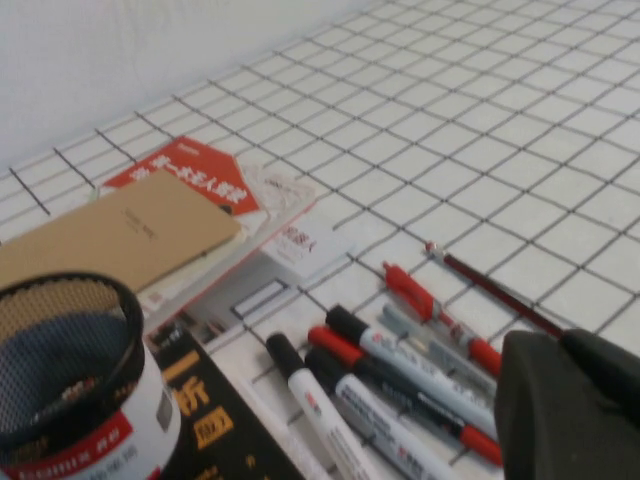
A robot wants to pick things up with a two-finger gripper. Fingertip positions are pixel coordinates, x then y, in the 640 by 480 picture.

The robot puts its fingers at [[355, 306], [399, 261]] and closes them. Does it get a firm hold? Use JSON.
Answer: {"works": false, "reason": "off_balance"}

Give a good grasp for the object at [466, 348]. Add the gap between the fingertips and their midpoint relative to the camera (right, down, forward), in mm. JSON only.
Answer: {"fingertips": [[398, 326], [455, 293]], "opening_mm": 46, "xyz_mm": [68, 41, 392]}

